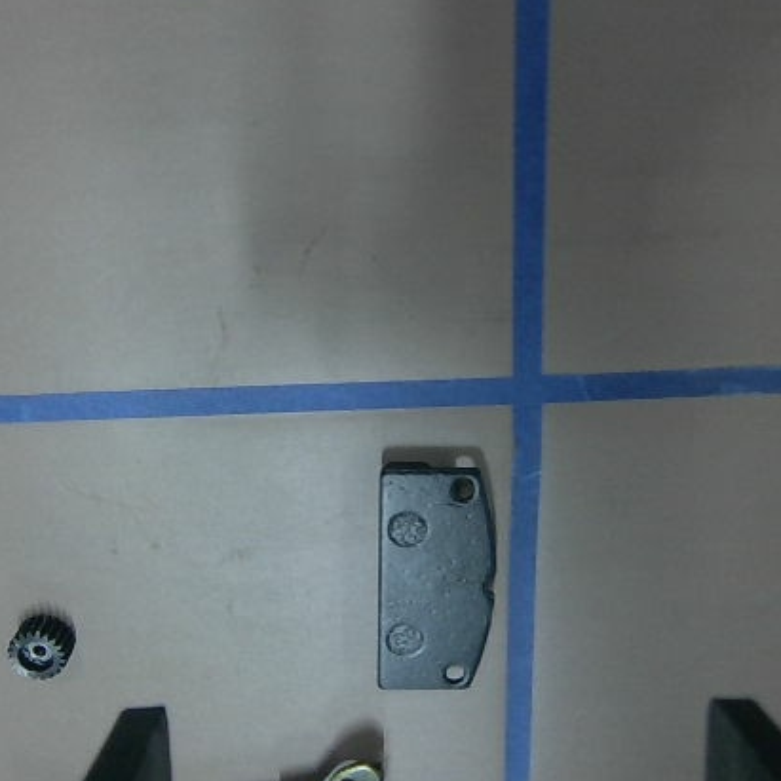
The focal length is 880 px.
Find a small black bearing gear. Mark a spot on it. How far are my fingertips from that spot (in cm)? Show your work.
Where the fingertips would meet: at (432, 722), depth ≈ 16.0 cm
Small black bearing gear: at (40, 648), depth ≈ 32.7 cm
Forward = object depth - fingertip depth = 32.7 - 16.0 = 16.7 cm
Right of the fingertips ≈ -13.3 cm
Down from the fingertips ≈ 3.3 cm
Straight-line distance = √(forward² + right² + down²) = √(16.7² + (-13.3)² + 3.3²) = 21.6 cm
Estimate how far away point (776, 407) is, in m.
0.299
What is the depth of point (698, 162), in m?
0.272
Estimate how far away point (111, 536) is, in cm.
31.7
